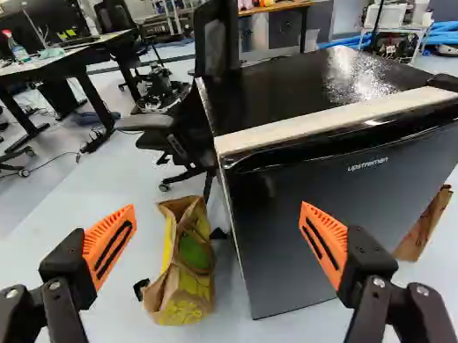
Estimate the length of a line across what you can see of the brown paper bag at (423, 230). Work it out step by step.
Real size ≈ 33.8 cm
Endpoints: (402, 259), (452, 191)
Apparent size = √((452 - 402)² + (259 - 191)²) = 84 px
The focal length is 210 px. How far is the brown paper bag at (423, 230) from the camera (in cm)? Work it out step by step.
Depth = focal length × real size / apparent size = 210 × 33.8 / 84 = 84.5 cm
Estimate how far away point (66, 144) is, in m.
2.157
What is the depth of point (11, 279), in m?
1.088
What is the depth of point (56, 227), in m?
1.317
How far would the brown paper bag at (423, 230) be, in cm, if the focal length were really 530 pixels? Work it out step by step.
Depth = focal length × real size / apparent size = 530 × 33.8 / 84 = 213.3 cm
